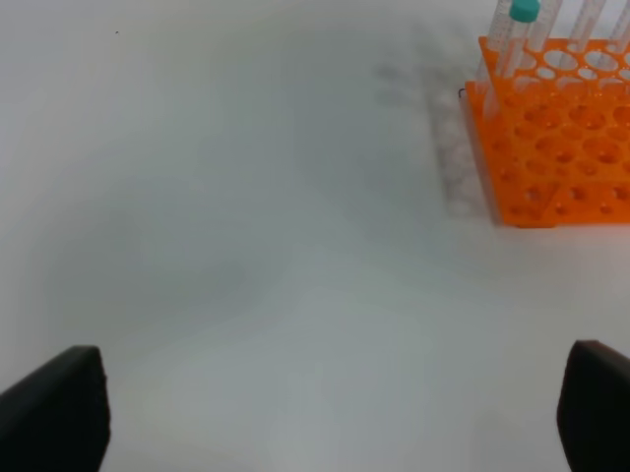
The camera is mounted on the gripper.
<question>Which is closer: pixel (533, 88), pixel (98, 239)?</question>
<answer>pixel (98, 239)</answer>
<question>What is the direct line distance between pixel (269, 109) and pixel (98, 239), in m?</question>
<answer>0.191</answer>
<question>Would pixel (206, 92) be more than 0.2 m from the camera in this shot? (Y/N)</question>
<answer>Y</answer>
